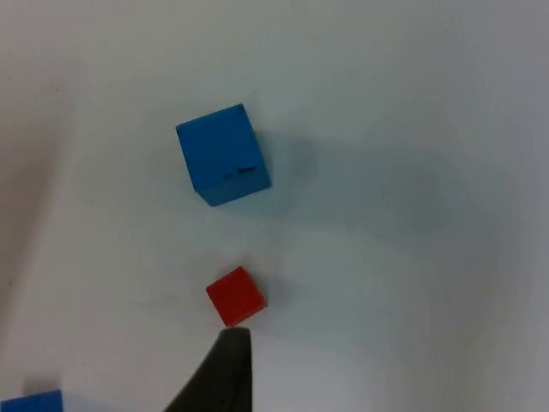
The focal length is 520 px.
[request] Taking depth into account, what's the distance between the blue block at column 224, row 154 and the red block at column 237, row 295 (inches)? Leave out the unit.
[reply] 3.8
[request] Check whether the width of the red block at column 237, row 295 is under 0.8 inches.
[reply] nope
[request] the depth at the red block at column 237, row 295 (inches)? Leave out the unit.
[reply] 13.9
[request] depth of the blue block at column 224, row 154
(Unit: inches) Leave out the unit.
[reply] 13.9
